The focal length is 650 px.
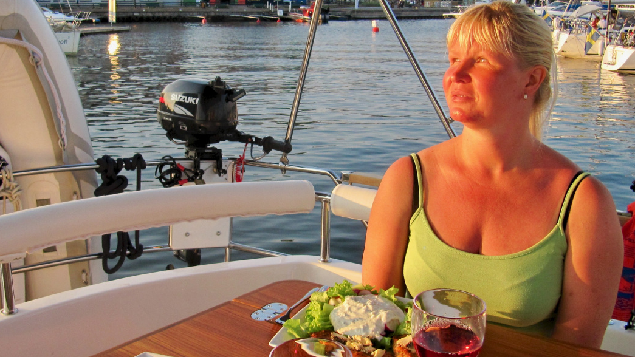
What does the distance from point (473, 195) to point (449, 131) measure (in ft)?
2.72

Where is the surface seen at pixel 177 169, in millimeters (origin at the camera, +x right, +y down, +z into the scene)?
(-637, -43, 2932)

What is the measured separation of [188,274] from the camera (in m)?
2.16

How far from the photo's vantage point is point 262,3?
59458 mm

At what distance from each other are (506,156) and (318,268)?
857 mm

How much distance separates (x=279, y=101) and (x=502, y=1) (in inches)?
532

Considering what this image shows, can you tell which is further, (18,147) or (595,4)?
(595,4)

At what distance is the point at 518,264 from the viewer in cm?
151

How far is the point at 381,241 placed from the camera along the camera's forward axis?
170 cm

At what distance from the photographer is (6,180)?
265 cm

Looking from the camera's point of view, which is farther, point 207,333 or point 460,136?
point 460,136

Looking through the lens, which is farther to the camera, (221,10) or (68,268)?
(221,10)

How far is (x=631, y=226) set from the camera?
2.07 metres

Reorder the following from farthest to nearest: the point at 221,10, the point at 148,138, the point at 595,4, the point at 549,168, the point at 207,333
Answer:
the point at 221,10, the point at 595,4, the point at 148,138, the point at 549,168, the point at 207,333

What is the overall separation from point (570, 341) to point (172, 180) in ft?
6.21

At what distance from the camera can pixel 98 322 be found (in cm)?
196

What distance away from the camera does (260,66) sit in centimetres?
2201

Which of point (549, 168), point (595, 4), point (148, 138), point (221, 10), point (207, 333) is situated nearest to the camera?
point (207, 333)

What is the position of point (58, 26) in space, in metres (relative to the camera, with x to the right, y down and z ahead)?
(-9.39, -5.51, 22.96)

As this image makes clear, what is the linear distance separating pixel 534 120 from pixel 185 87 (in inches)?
73.2

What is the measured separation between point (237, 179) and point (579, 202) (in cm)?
185

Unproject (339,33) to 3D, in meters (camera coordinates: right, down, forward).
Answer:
(1.36, -9.10, 40.29)

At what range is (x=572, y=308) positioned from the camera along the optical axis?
152 cm
